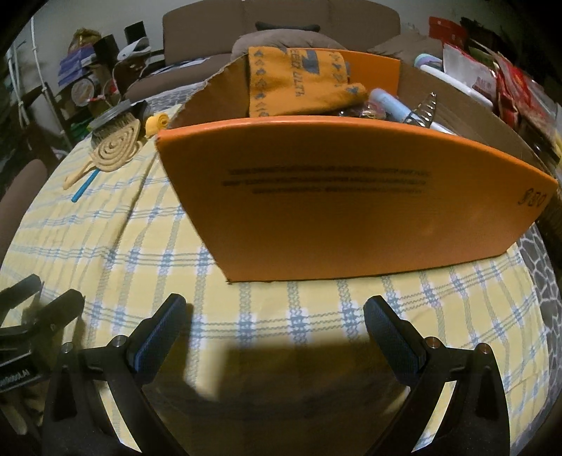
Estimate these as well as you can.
Q: Can you tell if the spot at (260, 410) is closer to the camera than the spot at (102, 159)? Yes or no?
A: Yes.
Q: The spot at (164, 124) and the spot at (96, 256): which of them is farther from the lens?
A: The spot at (164, 124) is the more distant one.
Q: distance camera the spot at (227, 356)
A: 9.5 cm.
